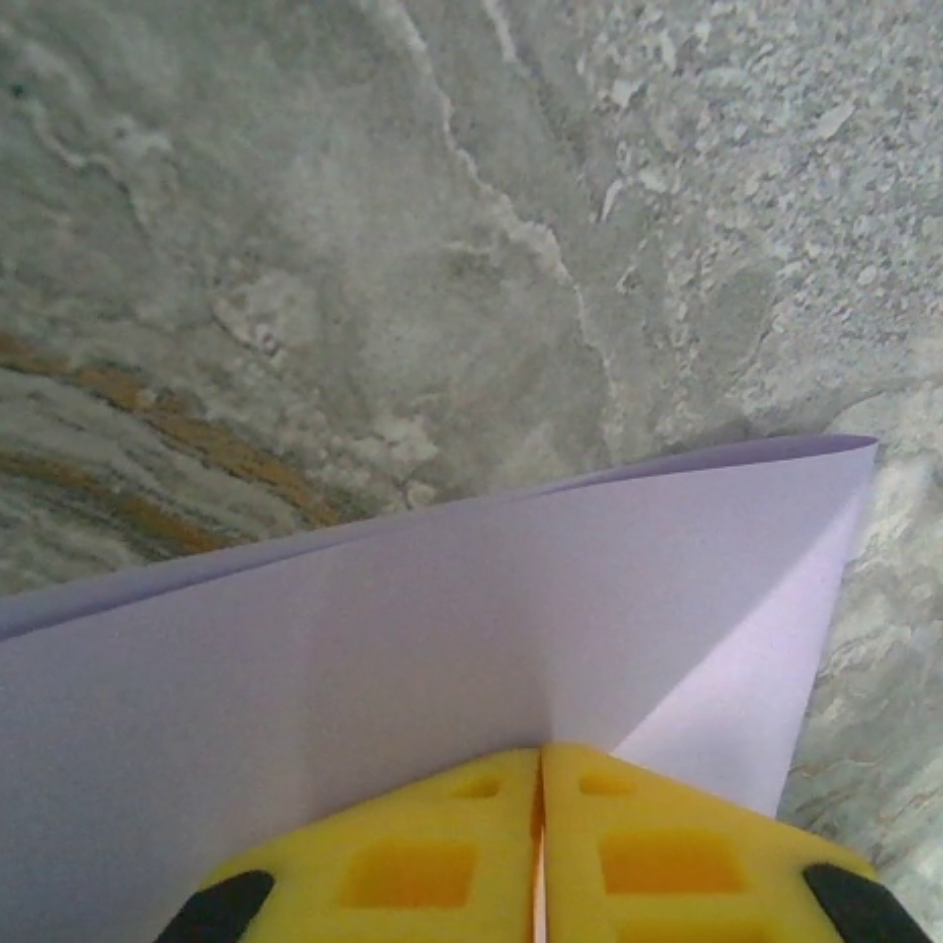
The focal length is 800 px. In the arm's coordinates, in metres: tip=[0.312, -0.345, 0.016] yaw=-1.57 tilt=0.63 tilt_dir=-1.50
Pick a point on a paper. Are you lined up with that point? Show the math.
Paper: pixel (169, 714)
Spot straight below the gripper: (530, 787)
Error right in the image: about -0.035 m
Error up in the image: about 0.028 m
Image right, in the arm's axes = (cos(yaw), sin(yaw)) = (cos(-1.57), sin(-1.57)) = (0.001, -1.000)
Image up, in the arm's axes = (-sin(yaw), cos(yaw)) = (1.000, 0.001)
Move = error right * image right + error up * image up = -0.035 * (0.001, -1.000) + 0.028 * (1.000, 0.001) = (0.028, 0.035) m
Goal = tip + move = (0.312, -0.345) + (0.028, 0.035) = (0.340, -0.310) m
Length of the move = sqrt(0.028^2 + 0.035^2) = 0.045 m
Lined up (within 0.02 m)? 0.045 >= 0.02, so no
